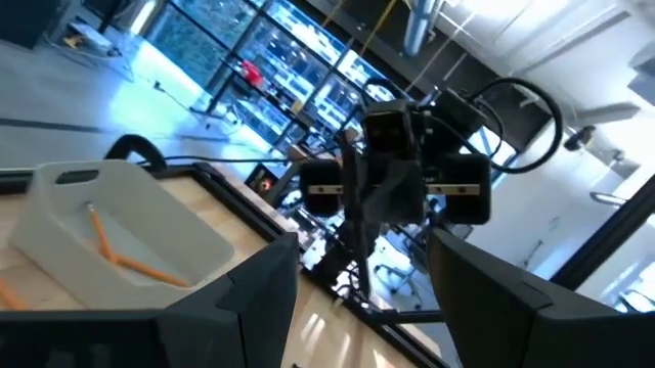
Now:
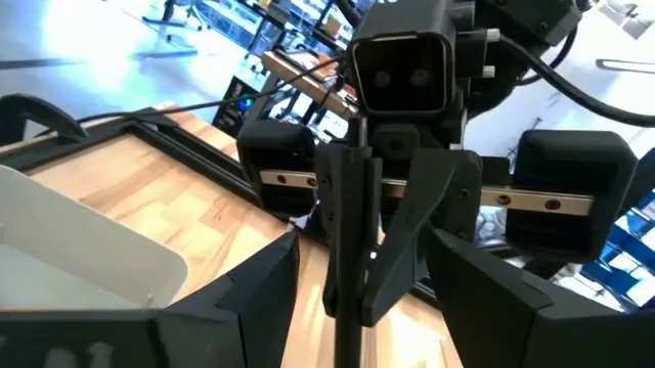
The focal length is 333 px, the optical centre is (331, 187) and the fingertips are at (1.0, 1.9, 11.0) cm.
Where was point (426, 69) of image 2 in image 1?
[397, 127]
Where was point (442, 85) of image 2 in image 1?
[405, 135]
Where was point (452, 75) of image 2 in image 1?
[410, 130]
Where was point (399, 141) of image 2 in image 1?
[386, 159]
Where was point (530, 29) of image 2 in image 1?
[459, 124]
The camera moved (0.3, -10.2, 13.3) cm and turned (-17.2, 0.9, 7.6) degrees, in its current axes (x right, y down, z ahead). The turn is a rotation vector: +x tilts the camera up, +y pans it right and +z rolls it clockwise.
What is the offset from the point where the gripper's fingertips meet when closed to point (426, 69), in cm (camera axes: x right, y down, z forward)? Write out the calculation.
Match in image 1: (397, 127)
Lens distortion: small
Corrected for the turn = (397, 127) rotated by (17.2, -0.9, -7.6) degrees = (382, 6)
Disparity in y = 6 - 69 = -63 px
Pixels from centre = 6 - 187 = -181 px
Depth = (focal length * move down - pixels from centre * move ahead) / disparity = (333 * (-10.2) - (-181) * 13.3) / (-63) = (-3396.6 - (-2407.3)) / (-63) = -989.3 / (-63) = 15.7 cm
Right of the camera = (x - centre x) * depth / focal length = (426 - 331) * 15.7 / 333 = 4.5 cm
Down from the camera = (y - centre y) * depth / focal length = (69 - 187) * 15.7 / 333 = -5.6 cm
From the fingertips = (right, down, depth) - fingertips = (4.5, -5.6, 15.7) - (1.0, 1.9, 11.0) = (3.5, -7.5, 4.7) cm
Between the fingers? no
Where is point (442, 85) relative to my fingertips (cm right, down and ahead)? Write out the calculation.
Match in image 1: (405, 135)
Lens distortion: small
Corrected for the turn = (405, 135) rotated by (17.2, -0.9, -7.6) degrees = (392, 14)
Disparity in y = 14 - 85 = -71 px
Pixels from centre = 14 - 187 = -173 px
Depth = (focal length * move down - pixels from centre * move ahead) / disparity = (333 * (-10.2) - (-173) * 13.3) / (-71) = (-3396.6 - (-2300.9)) / (-71) = -1095.7 / (-71) = 15.4 cm
Right of the camera = (x - centre x) * depth / focal length = (442 - 331) * 15.4 / 333 = 5.1 cm
Down from the camera = (y - centre y) * depth / focal length = (85 - 187) * 15.4 / 333 = -4.7 cm
From the fingertips = (right, down, depth) - fingertips = (5.1, -4.7, 15.4) - (1.0, 1.9, 11.0) = (4.1, -6.6, 4.4) cm
Between the fingers? no
